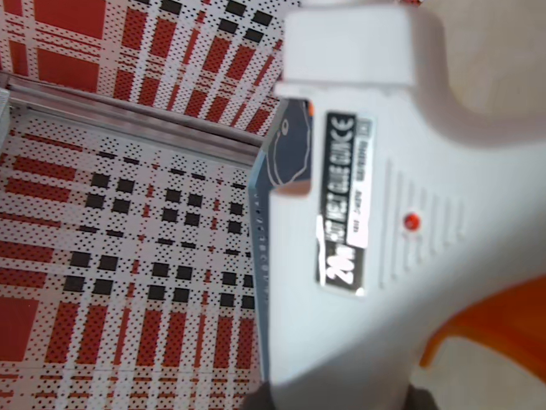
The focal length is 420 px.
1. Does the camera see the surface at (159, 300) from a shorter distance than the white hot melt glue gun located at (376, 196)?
No.
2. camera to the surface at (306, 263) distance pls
7.5 centimetres, roughly.
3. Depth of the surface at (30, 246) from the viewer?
The surface at (30, 246) sits about 59.2 centimetres away.
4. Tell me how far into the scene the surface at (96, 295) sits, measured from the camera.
It's about 60.3 centimetres away.
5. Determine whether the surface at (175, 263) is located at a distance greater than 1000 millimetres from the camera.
No.
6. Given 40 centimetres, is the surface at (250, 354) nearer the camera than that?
No.
